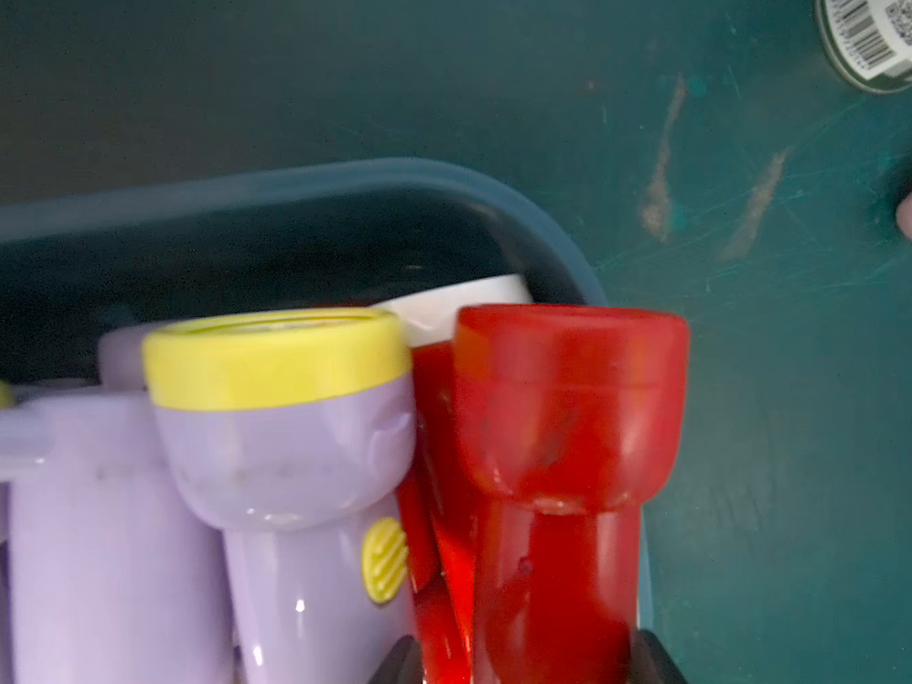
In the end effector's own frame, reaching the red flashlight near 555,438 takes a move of 0.5 centimeters to the right, 4.4 centimeters up and 0.2 centimeters forward.
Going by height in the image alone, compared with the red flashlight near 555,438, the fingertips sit lower.
